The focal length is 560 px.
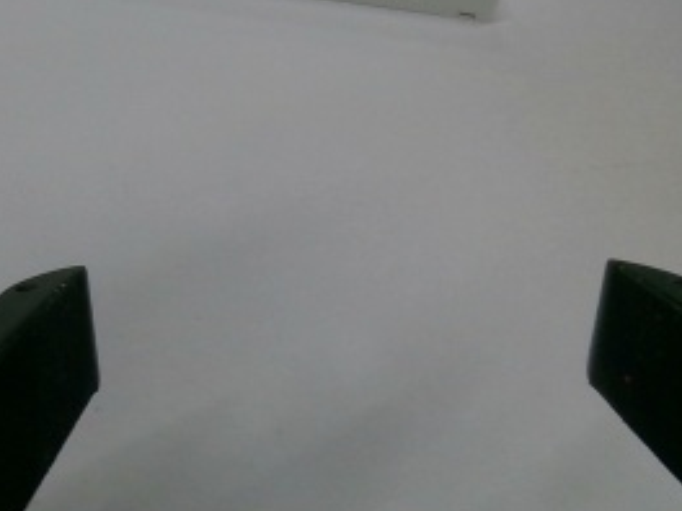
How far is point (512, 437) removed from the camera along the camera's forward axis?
13.9 centimetres

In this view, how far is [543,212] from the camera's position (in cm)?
20.1

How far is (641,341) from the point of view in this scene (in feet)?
0.29

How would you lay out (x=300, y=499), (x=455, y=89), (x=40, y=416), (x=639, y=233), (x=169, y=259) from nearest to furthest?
(x=40, y=416) < (x=300, y=499) < (x=169, y=259) < (x=639, y=233) < (x=455, y=89)

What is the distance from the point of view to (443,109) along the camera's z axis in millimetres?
235

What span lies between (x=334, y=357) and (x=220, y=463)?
39mm

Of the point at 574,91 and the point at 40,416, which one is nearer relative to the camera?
the point at 40,416

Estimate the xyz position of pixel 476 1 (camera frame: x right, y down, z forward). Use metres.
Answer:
(0.068, -0.129, 0.292)

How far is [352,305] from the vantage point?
15.7 centimetres

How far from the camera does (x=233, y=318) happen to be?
0.484 ft

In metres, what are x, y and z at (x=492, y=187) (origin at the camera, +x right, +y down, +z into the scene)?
(0.053, -0.024, 0.206)

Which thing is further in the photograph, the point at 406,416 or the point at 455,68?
the point at 455,68

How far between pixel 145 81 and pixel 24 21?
7.1 centimetres

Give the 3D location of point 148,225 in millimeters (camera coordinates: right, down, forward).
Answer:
(-58, -9, 164)

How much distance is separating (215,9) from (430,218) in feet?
0.52

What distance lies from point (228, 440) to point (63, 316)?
0.06 m

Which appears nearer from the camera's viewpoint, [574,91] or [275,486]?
[275,486]

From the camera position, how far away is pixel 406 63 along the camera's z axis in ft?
0.84

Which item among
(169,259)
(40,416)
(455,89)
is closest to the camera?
(40,416)

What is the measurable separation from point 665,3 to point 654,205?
0.700ft

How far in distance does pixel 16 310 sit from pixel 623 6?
378 mm

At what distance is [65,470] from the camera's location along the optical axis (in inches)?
4.45

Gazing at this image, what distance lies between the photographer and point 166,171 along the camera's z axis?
18.2cm
